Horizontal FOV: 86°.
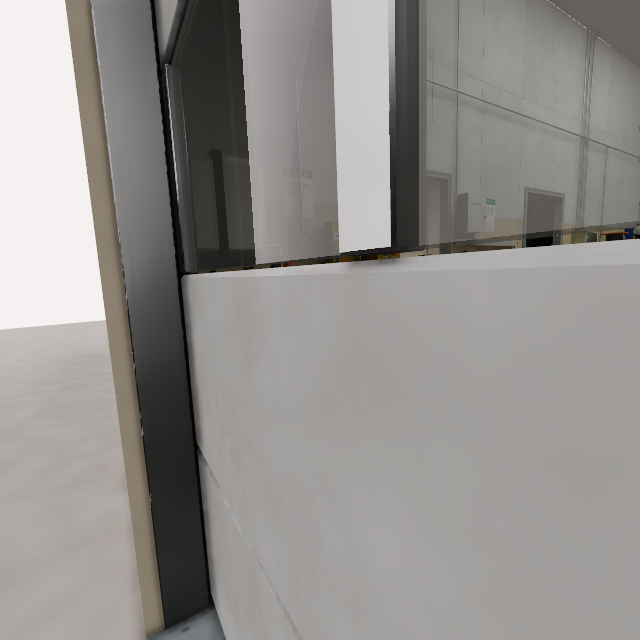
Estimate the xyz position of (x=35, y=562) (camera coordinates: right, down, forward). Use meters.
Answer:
(-1.072, 0.914, 1.288)

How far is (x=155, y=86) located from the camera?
86.9 centimetres

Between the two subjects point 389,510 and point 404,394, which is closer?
point 404,394

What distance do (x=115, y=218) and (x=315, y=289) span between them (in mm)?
763

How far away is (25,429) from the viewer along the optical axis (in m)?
2.473

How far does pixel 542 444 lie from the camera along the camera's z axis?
16.8cm

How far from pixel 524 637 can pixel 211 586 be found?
1.215 metres

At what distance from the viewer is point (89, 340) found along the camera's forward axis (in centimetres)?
611.6

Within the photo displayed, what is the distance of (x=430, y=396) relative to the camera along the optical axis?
0.226 meters

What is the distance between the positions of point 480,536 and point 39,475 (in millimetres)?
2443

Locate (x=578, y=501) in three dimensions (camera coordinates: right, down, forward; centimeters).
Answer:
(11.9, 8.4, 15.7)

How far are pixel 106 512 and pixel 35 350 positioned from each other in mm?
5233

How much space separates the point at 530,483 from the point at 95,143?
1.050m

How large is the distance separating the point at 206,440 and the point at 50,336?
25.337ft

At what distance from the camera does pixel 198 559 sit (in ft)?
3.439

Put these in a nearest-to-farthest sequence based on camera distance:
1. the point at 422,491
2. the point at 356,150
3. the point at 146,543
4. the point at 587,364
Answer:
the point at 587,364 → the point at 422,491 → the point at 356,150 → the point at 146,543

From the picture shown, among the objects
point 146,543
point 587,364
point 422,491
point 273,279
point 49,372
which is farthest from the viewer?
point 49,372

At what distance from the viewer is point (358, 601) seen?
33.2 cm

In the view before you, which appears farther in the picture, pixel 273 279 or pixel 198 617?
pixel 198 617

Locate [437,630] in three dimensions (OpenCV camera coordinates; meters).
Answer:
(0.084, 0.222, 0.244)

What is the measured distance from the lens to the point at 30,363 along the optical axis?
452.6 cm

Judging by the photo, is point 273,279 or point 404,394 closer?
point 404,394

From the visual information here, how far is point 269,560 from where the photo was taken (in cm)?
55.5
